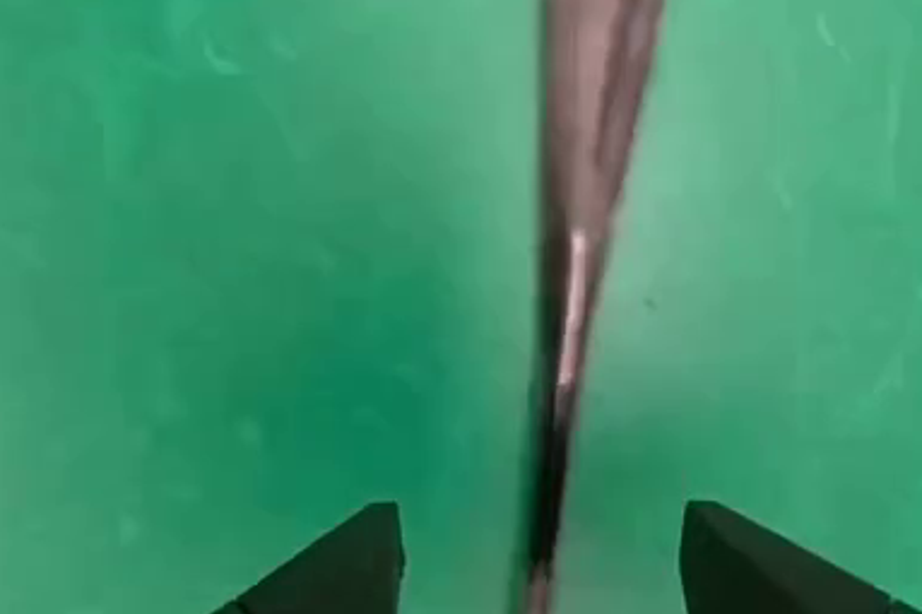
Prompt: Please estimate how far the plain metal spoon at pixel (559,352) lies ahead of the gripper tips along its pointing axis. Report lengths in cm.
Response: That'd be 2.5 centimetres.

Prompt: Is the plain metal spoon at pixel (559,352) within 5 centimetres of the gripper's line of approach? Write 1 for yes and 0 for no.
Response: 1

